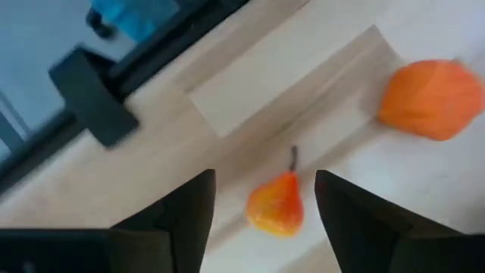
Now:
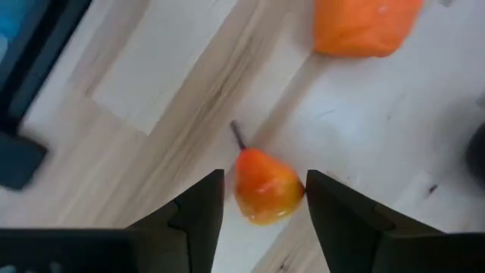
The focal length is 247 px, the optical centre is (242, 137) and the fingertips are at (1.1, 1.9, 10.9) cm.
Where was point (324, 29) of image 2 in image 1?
[392, 105]
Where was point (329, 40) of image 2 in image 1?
[395, 114]
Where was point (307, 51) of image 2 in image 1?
[368, 117]
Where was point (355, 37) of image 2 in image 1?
[418, 119]
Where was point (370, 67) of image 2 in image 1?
[422, 144]
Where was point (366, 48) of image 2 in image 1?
[424, 130]
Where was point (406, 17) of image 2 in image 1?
[464, 118]
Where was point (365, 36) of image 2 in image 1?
[427, 120]
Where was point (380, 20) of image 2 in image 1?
[443, 113]
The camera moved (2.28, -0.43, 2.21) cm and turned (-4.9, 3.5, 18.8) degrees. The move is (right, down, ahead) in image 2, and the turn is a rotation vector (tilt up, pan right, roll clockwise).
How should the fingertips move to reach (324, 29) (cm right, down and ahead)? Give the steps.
Same point in image 1: (392, 105)
Lens distortion: small
With the camera's turn undone = (392, 105) rotated by (4.9, -3.5, -18.8) degrees = (354, 41)
Shift in x = 354 - 324 = 30 px
Pixels from centre = 354 - 242 = 112 px
Depth = (focal length * move right - pixels from centre * move ahead) / shift = (247 * 2.28 - 112 * 2.21) / 30 = (563.16 - 247.52) / 30 = 315.64 / 30 = 10.5 cm
Right of the camera = (x - centre x) * depth / focal length = (324 - 242) * 10.5 / 247 = 3.5 cm
Down from the camera = (y - centre y) * depth / focal length = (29 - 137) * 10.5 / 247 = -4.6 cm
Offset = (right, down, depth) - fingertips = (3.5, -4.6, 10.5) - (1.1, 1.9, 10.9) = (2.4, -6.5, -0.4) cm
Between the fingers? no
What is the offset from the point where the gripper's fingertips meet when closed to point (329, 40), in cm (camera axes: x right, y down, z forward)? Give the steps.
Same point in image 1: (395, 114)
Lens distortion: small
With the camera's turn undone = (395, 114) rotated by (4.9, -3.5, -18.8) degrees = (359, 49)
Shift in x = 359 - 329 = 30 px
Pixels from centre = 359 - 242 = 117 px
Depth = (focal length * move right - pixels from centre * move ahead) / shift = (247 * 2.28 - 117 * 2.21) / 30 = (563.16 - 258.57) / 30 = 304.59 / 30 = 10.2 cm
Right of the camera = (x - centre x) * depth / focal length = (329 - 242) * 10.2 / 247 = 3.6 cm
Down from the camera = (y - centre y) * depth / focal length = (40 - 137) * 10.2 / 247 = -4.0 cm
Offset = (right, down, depth) - fingertips = (3.6, -4.0, 10.2) - (1.1, 1.9, 10.9) = (2.5, -5.9, -0.7) cm
Between the fingers? no
